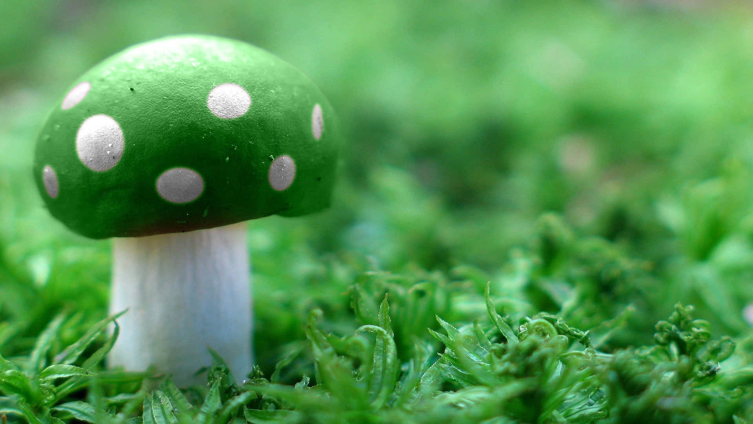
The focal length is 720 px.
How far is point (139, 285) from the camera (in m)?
0.088
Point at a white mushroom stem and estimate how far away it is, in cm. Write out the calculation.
Position in the image: (182, 302)
Opposite edges: (162, 370), (205, 230)
Size in pixels = sqrt((205 - 162)^2 + (370 - 230)^2) = 146 px
True size ≈ 1.8 cm
Distance = focal length * true size / size in pixels = 720 * 1.8 / 146 = 8.9 cm
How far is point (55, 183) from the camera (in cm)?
8.0
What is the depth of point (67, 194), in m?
0.079
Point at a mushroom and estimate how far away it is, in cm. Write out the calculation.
Position in the image: (184, 186)
Opposite edges: (157, 367), (208, 38)
Size in pixels = sqrt((208 - 157)^2 + (367 - 38)^2) = 333 px
True size ≈ 3.7 cm
Distance = focal length * true size / size in pixels = 720 * 3.7 / 333 = 8.0 cm
